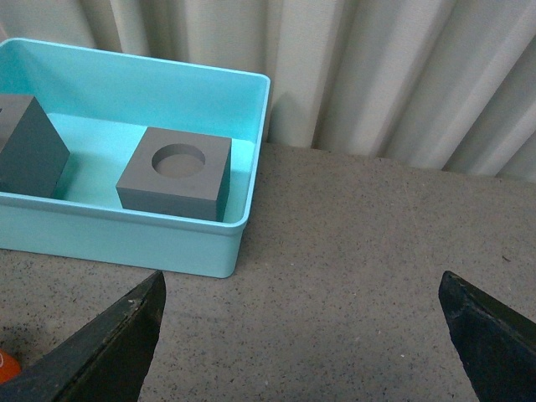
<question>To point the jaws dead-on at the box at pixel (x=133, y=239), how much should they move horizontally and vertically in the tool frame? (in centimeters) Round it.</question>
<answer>left: 12 centimeters and down: 10 centimeters</answer>
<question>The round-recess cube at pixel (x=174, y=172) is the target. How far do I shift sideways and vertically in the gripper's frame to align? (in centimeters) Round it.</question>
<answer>left: 10 centimeters and down: 7 centimeters</answer>
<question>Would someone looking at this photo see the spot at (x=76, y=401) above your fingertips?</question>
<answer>no</answer>
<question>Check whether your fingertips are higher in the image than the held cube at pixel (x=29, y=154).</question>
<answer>no</answer>
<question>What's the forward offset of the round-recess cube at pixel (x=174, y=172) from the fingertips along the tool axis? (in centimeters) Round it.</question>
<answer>approx. 22 centimeters</answer>
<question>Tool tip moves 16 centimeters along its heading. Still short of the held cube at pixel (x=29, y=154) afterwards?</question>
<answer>yes</answer>
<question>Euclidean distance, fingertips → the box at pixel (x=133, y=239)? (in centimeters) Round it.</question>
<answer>approx. 22 centimeters</answer>
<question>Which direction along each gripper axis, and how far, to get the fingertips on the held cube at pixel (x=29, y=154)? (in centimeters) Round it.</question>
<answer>left: 24 centimeters, down: 5 centimeters and forward: 22 centimeters</answer>
